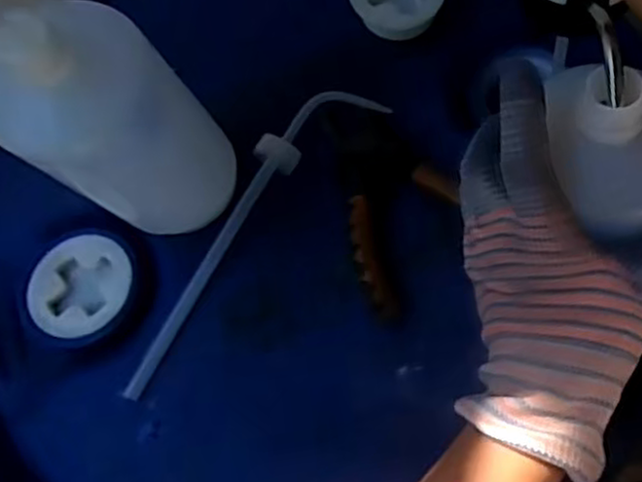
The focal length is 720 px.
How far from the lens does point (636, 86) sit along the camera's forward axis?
0.29 m

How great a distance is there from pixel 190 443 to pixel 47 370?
0.368 ft

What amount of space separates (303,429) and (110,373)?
0.14m

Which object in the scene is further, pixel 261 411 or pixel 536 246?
pixel 261 411

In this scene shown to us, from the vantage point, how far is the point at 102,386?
0.53m

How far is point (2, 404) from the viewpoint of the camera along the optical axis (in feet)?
1.80

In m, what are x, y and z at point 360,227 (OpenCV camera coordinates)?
(0.030, -0.010, 0.491)

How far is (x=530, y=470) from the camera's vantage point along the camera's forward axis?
0.976 feet

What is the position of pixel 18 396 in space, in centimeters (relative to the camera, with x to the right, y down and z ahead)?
(-19.5, 10.3, 54.7)

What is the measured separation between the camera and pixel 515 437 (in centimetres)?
29.7

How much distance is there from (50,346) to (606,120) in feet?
1.34

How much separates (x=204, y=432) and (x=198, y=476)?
0.03m

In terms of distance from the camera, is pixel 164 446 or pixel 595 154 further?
pixel 164 446

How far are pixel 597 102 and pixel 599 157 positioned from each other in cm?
3.2

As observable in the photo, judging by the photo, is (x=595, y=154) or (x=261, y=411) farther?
(x=261, y=411)

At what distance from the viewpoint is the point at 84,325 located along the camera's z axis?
21.35 inches

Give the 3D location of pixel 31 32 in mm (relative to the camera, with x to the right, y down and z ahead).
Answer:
(-129, -97, 361)

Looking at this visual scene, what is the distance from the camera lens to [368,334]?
485mm

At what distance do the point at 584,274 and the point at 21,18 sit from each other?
280mm

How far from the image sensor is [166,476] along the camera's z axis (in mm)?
512

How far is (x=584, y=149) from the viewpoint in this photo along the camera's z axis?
0.31m
